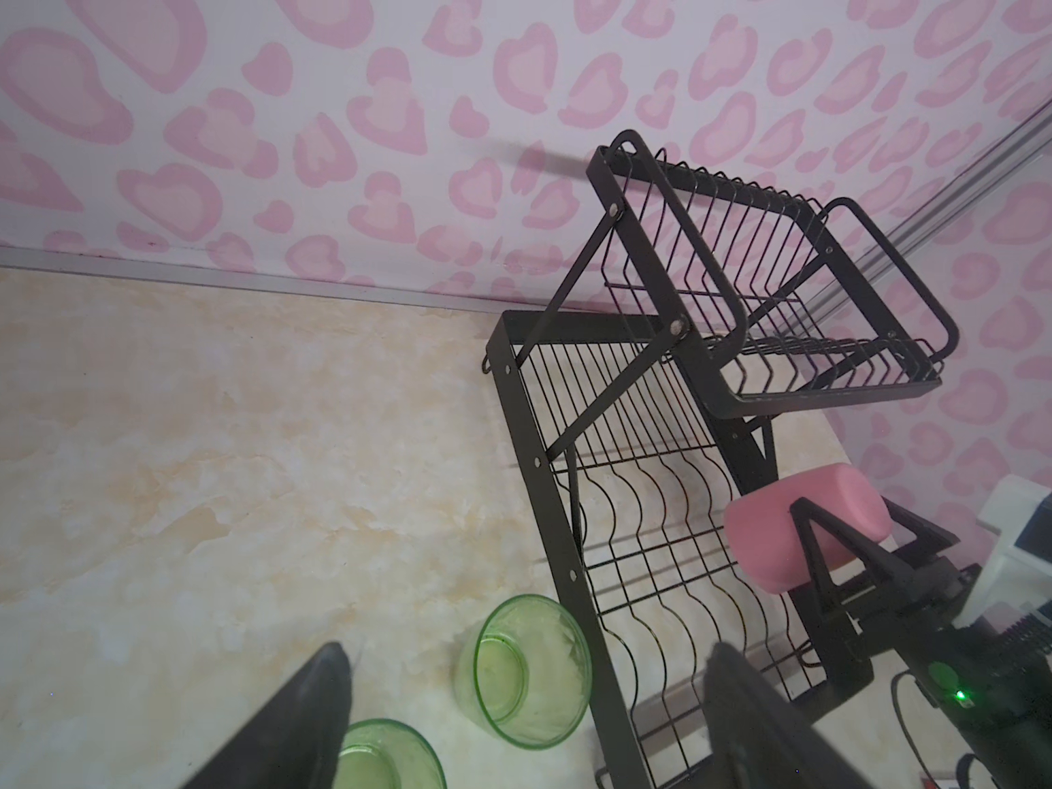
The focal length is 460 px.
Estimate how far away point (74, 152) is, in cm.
35.3
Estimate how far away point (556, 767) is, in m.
0.356
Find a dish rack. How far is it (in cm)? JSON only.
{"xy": [601, 440], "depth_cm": 50.6}
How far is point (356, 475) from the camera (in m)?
0.402
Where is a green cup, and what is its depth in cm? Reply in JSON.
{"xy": [524, 665], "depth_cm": 37.6}
